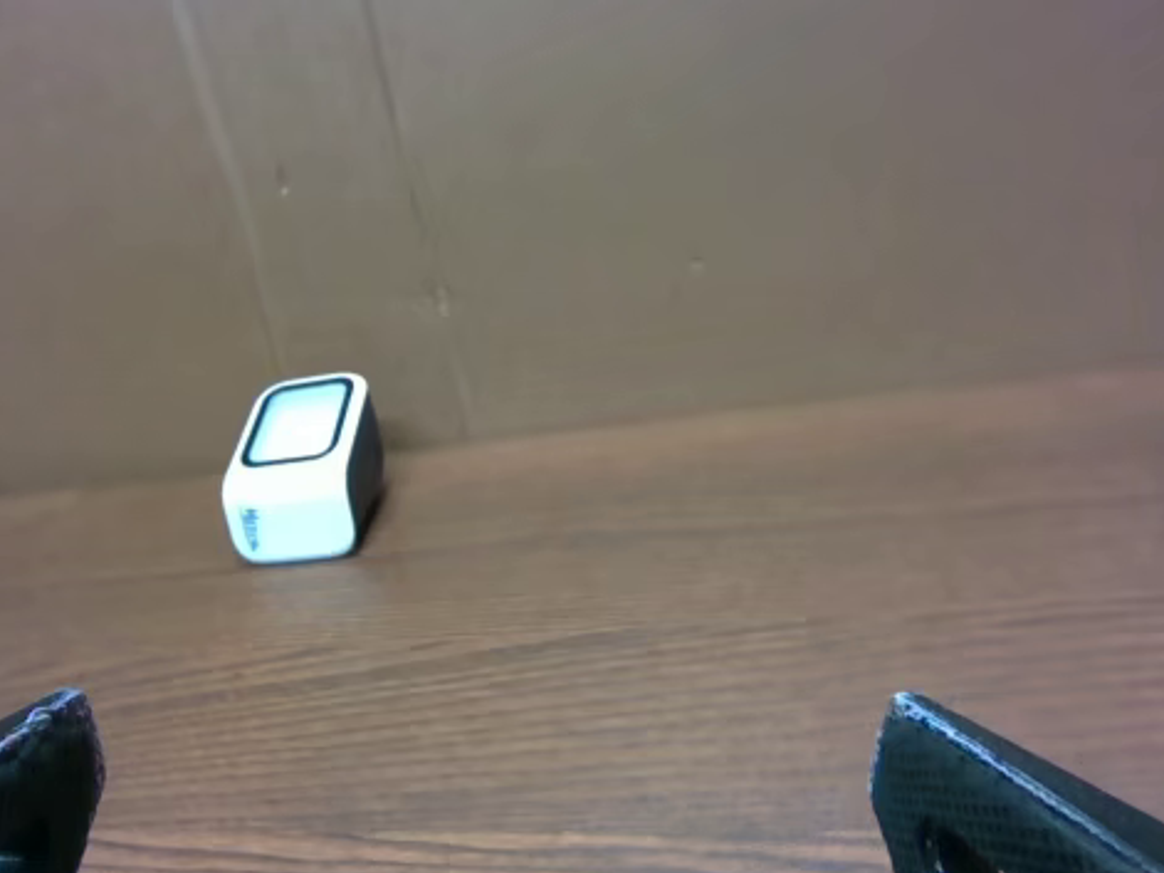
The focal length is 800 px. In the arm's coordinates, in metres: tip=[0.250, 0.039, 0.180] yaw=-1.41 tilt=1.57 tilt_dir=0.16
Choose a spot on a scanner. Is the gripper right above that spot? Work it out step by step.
Scanner: pixel (305, 471)
Going straight down, the gripper lands: below the image
Offset right in the image ~ -0.149 m
Offset up in the image ~ 0.397 m
Image right, in the arm's axes = (cos(yaw), sin(yaw)) = (cos(-1.41), sin(-1.41)) = (0.160, -0.987)
Image up, in the arm's axes = (-sin(yaw), cos(yaw)) = (0.987, 0.160)
Move = offset right * image right + offset up * image up = -0.149 * (0.160, -0.987) + 0.397 * (0.987, 0.160) = (0.368, 0.211) m
Goal = tip + move = (0.250, 0.039) + (0.368, 0.211) = (0.618, 0.250) m
Length of the move = sqrt(0.368**2 + 0.211**2) = 0.424 m
Lined up (within 0.02 m)? 0.424 >= 0.02, so no
